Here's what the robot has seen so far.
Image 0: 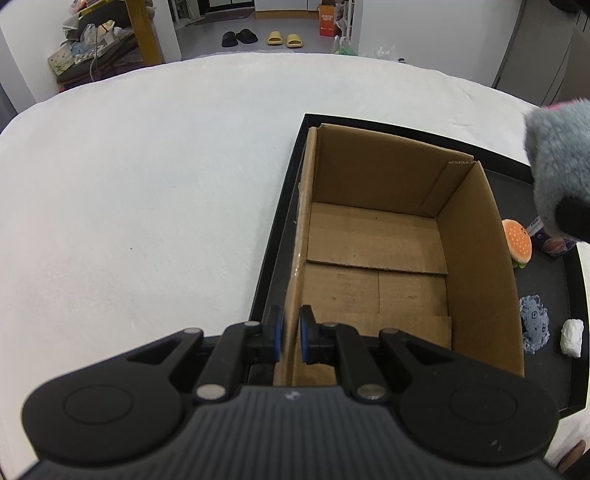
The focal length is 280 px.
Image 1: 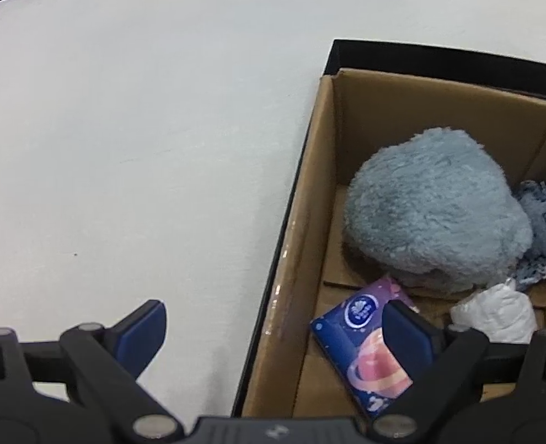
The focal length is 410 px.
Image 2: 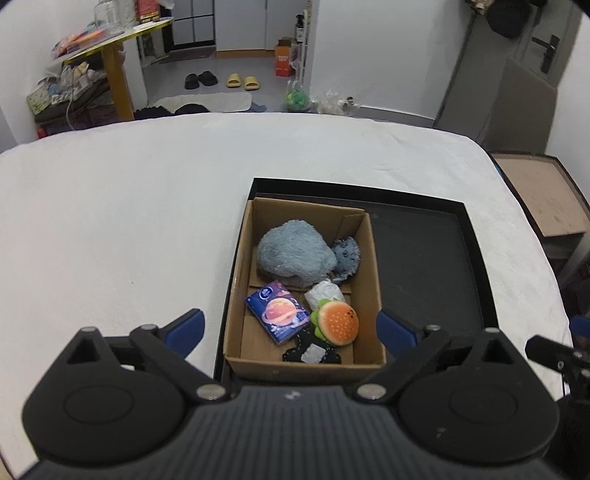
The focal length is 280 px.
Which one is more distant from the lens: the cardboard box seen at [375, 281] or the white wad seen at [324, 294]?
The white wad.
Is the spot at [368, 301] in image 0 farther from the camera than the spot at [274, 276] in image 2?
Nope.
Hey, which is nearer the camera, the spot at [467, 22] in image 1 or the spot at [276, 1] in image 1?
The spot at [467, 22] in image 1.
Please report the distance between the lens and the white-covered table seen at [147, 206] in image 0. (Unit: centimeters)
29.7cm.
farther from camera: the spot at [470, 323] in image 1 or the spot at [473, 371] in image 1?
The spot at [470, 323] in image 1.
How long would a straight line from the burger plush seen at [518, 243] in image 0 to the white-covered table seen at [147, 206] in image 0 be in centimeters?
43.3cm.
